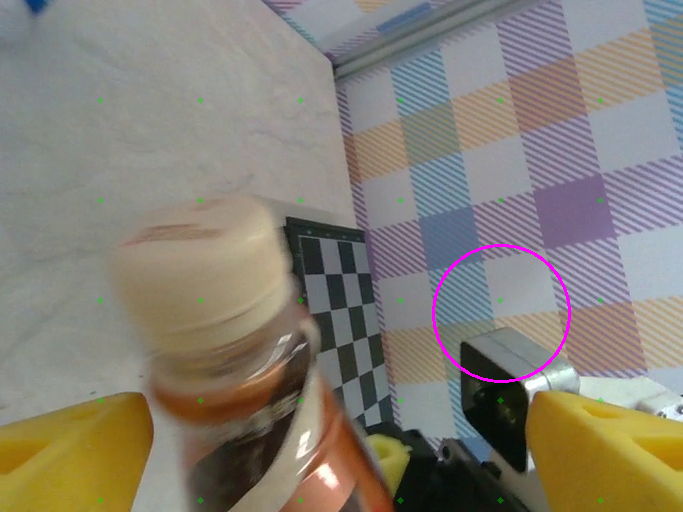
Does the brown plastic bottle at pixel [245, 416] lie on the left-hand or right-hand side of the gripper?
Left.
